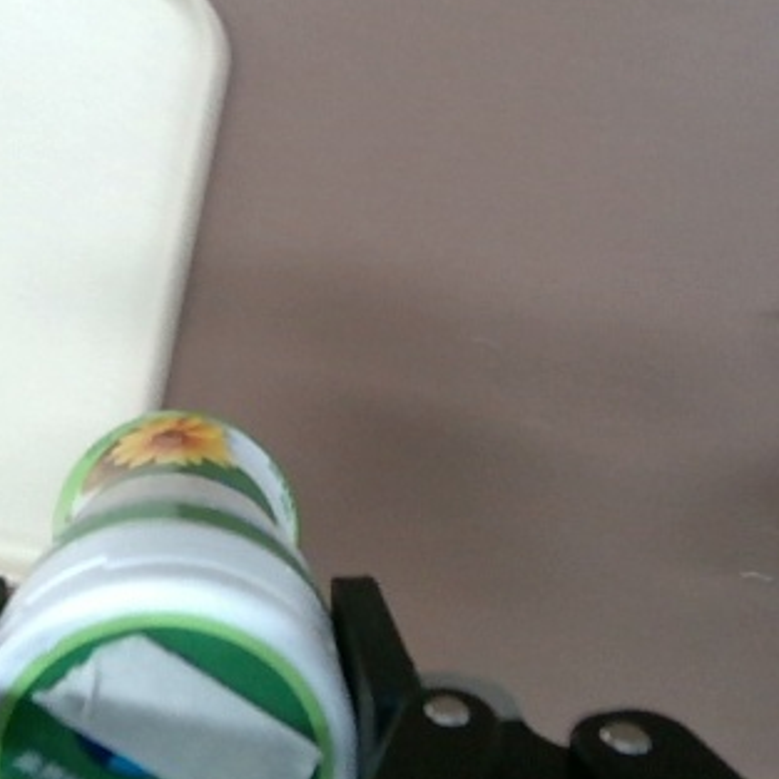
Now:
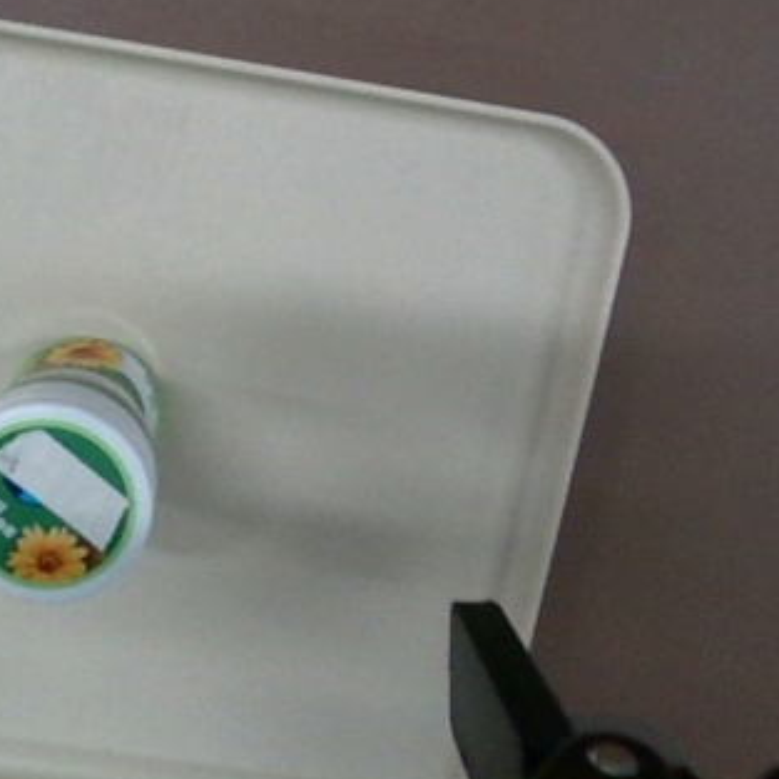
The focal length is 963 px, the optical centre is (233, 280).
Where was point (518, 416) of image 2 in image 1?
[145, 224]
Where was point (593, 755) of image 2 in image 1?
on the gripper
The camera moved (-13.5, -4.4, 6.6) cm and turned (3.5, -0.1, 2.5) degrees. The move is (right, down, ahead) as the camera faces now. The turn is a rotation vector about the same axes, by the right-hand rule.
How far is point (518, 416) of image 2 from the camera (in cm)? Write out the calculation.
Same point in image 1: (145, 224)
Lens distortion: small
With the camera's turn undone = (145, 224) rotated by (-3.5, 0.1, -2.5) degrees = (146, 287)
Shift in x = 146 − 518 = -372 px
Pixels from centre = 146 − 233 = -87 px
Depth = (focal length × move right − pixels from centre × move ahead) / shift = (963 × (-13.5) − (-87) × 6.6) / (-372) = (-13000.5 − (-574.2)) / (-372) = -12426.3 / (-372) = 33.4 cm
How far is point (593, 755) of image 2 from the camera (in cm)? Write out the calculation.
Same point in image 1: it moves with the camera, so can't triangulate
Estimated depth ≈ 9.5 cm
